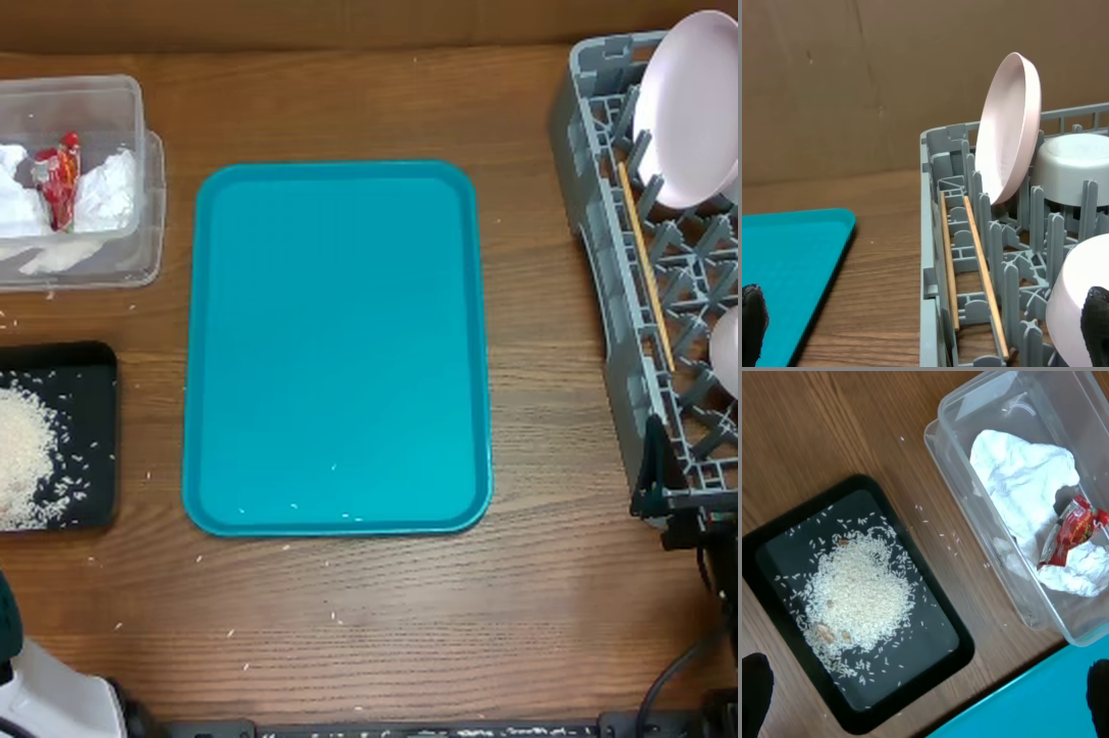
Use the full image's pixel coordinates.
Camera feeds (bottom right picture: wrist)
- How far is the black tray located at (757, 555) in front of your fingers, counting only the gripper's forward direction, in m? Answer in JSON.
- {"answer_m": 0.29}
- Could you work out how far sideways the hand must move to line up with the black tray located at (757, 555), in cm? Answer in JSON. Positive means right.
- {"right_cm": -22}
